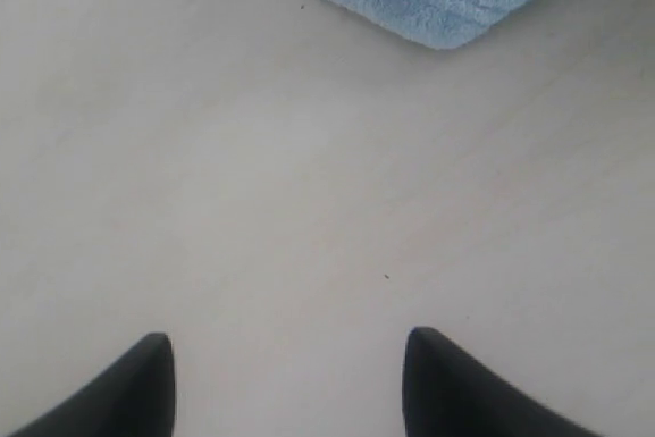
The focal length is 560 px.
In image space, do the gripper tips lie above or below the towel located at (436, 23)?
below
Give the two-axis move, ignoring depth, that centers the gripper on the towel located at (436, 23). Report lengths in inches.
right 2.5, up 3.0
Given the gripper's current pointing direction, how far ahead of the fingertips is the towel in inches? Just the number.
6.5
